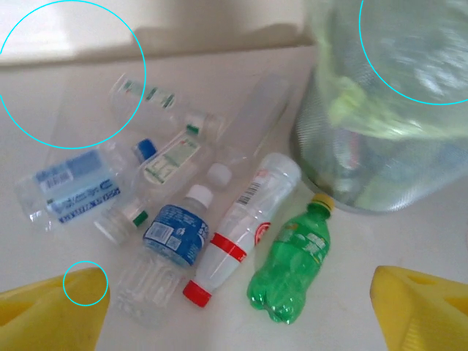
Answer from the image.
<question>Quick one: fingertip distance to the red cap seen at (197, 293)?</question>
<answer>23.6cm</answer>
